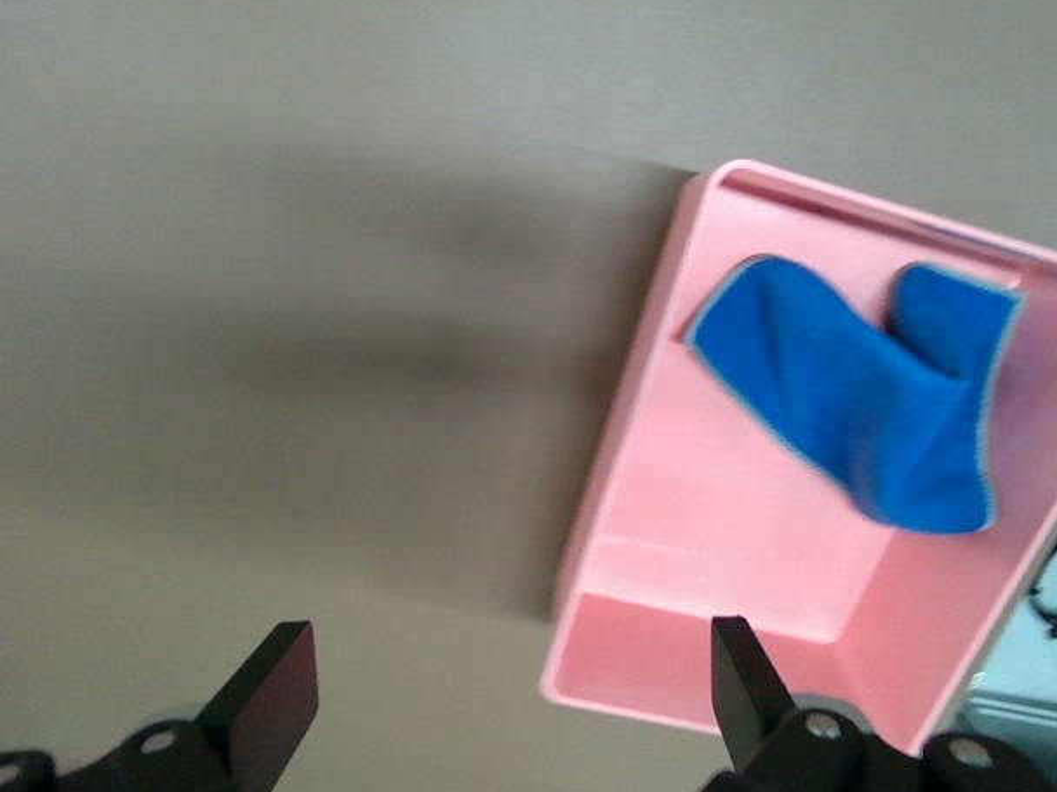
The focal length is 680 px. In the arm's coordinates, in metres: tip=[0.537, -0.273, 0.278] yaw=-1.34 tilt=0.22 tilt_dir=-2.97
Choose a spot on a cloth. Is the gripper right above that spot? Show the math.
Cloth: at (852, 389)
Where the gripper would land: (543, 332)
Error right in the image ≈ 0.192 m
Error up in the image ≈ -0.033 m
Image right, in the arm's axes = (cos(yaw), sin(yaw)) = (cos(-1.34), sin(-1.34)) = (0.229, -0.973)
Image up, in the arm's axes = (-sin(yaw), cos(yaw)) = (0.973, 0.229)
Move = error right · image right + error up · image up = 0.192 · (0.229, -0.973) + (-0.033) · (0.973, 0.229) = (0.012, -0.194) m
Goal = tip + move = (0.537, -0.273) + (0.012, -0.194) = (0.549, -0.467) m
Length of the move = √(0.012² + (-0.194)²) = 0.194 m
Lined up (within 0.02 m)? 0.194 ≥ 0.02, so no
